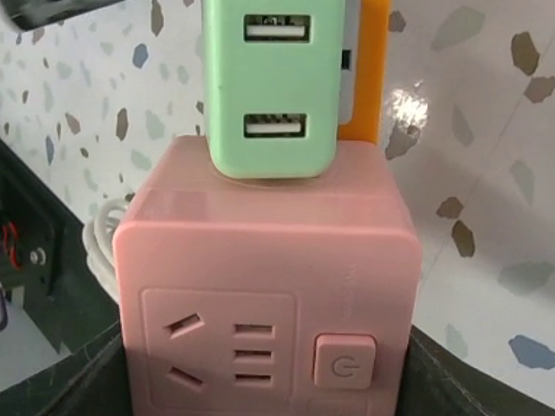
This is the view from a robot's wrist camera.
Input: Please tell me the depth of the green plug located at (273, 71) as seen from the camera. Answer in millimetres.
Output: Looks like 106 mm.
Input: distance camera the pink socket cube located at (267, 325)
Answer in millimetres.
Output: Looks like 108 mm.
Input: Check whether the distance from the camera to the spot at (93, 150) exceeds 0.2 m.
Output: Yes
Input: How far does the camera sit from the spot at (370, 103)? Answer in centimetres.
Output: Approximately 14.0 cm.
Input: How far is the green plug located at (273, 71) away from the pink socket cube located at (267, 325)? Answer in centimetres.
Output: 4.7 cm or so.
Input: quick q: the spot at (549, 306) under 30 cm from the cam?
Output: Yes
